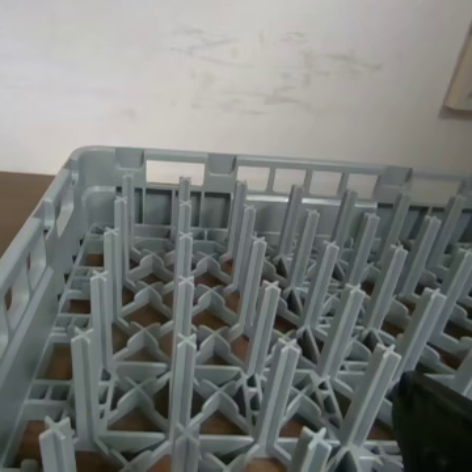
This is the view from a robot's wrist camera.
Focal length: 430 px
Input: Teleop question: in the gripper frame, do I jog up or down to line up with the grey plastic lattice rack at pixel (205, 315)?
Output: down
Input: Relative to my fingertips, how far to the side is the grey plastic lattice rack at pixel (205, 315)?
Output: 0.013 meters right
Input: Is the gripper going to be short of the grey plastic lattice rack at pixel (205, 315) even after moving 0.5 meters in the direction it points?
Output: no
